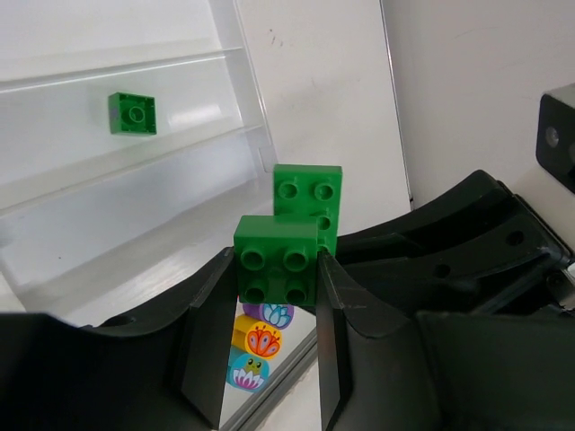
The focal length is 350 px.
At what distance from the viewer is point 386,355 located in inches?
1.78

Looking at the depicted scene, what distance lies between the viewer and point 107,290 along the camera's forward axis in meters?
0.31

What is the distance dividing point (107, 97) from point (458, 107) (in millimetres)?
620

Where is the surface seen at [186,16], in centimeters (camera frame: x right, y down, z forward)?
(-9.9, -19.8, 34.3)

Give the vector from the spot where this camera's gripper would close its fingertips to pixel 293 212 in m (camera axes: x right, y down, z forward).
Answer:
(0.009, -0.020, 0.021)

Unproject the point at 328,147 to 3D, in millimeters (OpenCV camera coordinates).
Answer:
(61, -107, 530)

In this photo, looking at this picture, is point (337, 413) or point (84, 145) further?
point (84, 145)

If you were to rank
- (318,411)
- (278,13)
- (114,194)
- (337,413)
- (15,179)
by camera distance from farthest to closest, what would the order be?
1. (318,411)
2. (278,13)
3. (114,194)
4. (15,179)
5. (337,413)

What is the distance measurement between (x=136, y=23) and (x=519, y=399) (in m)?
0.37

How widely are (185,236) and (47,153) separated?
14.1cm

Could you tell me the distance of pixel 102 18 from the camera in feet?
0.95

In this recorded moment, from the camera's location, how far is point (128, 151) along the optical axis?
1.023 ft

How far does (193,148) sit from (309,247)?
25.3cm

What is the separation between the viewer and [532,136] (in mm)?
617

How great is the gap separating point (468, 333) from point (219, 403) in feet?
0.33

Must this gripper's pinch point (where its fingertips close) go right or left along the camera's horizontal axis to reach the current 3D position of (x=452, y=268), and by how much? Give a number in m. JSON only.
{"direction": "right", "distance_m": 0.080}

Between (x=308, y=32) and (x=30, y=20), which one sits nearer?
(x=30, y=20)

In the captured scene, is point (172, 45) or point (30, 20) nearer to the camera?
point (30, 20)

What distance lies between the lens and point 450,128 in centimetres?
69.9

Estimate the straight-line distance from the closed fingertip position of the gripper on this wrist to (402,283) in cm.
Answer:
6.3

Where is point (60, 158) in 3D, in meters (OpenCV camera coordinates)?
(-0.178, -0.047, 0.274)

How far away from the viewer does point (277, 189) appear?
0.17 meters

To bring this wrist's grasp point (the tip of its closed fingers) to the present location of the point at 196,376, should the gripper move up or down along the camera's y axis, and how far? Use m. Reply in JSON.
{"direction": "down", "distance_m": 0.021}

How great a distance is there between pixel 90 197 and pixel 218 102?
16.4 centimetres

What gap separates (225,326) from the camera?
0.12 meters

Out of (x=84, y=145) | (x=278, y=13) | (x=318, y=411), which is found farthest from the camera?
(x=318, y=411)

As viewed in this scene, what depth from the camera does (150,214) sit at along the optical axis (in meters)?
0.33
